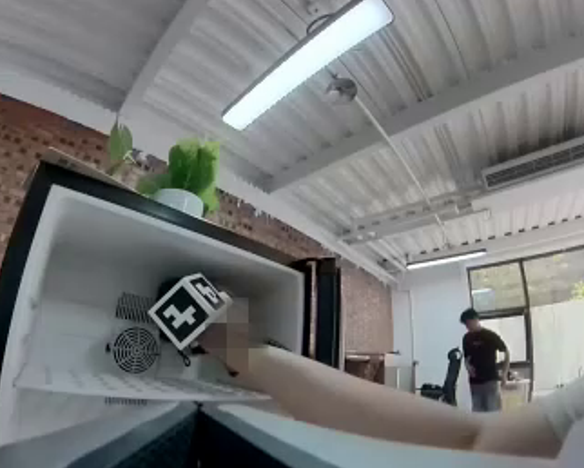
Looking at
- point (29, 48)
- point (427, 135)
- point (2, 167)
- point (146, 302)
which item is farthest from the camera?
point (427, 135)

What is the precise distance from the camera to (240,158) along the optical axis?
9.722 feet

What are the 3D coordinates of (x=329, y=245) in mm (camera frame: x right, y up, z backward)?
(547, -169, -4238)

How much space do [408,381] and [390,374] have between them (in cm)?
44.8

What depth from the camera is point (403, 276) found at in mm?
5135

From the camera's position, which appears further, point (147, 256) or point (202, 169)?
point (202, 169)

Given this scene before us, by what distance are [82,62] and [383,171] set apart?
3124 mm

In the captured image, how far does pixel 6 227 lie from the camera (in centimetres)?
107.0

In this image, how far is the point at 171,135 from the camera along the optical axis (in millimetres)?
2314

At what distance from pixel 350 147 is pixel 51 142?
2.543m

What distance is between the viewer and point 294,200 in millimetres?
3669

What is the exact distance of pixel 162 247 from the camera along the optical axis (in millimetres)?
328

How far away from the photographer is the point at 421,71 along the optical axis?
83.27 inches

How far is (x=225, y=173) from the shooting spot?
2.845 m

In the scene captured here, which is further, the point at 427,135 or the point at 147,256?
the point at 427,135

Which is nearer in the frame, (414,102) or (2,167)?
(2,167)

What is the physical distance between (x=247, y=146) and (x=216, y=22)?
129.7 centimetres

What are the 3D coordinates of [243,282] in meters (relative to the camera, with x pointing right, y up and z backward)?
(-0.077, -0.079, -0.451)

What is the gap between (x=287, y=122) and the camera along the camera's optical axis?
2.572 m

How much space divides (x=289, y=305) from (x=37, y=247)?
0.360m

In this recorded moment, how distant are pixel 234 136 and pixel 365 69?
1.294 metres

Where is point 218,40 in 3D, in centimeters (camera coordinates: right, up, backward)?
(-41.5, 136.2, -173.0)

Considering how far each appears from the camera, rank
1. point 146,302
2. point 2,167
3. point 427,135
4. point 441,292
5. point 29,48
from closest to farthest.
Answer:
point 146,302 < point 2,167 < point 29,48 < point 427,135 < point 441,292
